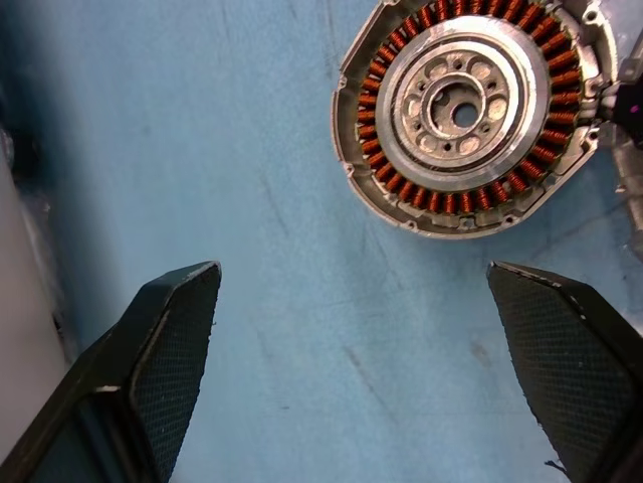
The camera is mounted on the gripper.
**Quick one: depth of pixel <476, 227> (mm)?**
Its depth is about 137 mm.

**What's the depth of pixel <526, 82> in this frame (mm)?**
116 mm or so.

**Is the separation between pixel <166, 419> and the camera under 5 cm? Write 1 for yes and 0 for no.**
0

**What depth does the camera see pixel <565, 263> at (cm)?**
Approximately 15.6 cm.

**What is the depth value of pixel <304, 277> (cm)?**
It's 23.2 cm away.

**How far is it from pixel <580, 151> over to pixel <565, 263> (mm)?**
Around 58 mm.

